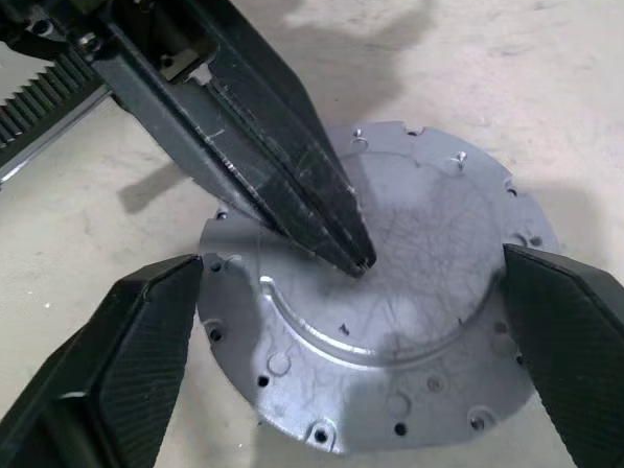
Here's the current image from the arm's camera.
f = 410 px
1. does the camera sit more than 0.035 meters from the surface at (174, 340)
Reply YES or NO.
YES
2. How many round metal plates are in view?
There is one round metal plate.
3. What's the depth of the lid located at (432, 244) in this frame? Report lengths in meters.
0.099 meters
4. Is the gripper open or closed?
The gripper is open, with its fingers spread apart.
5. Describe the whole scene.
A flat, round grey metal disc with small holes around its rim lies on a pale, slightly marked surface. Black gripper fingers reach in from the top left, the lower left and the right, around and over the disc. Their shadows fall across the disc and the surface.
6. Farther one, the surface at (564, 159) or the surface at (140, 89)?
The surface at (564, 159)
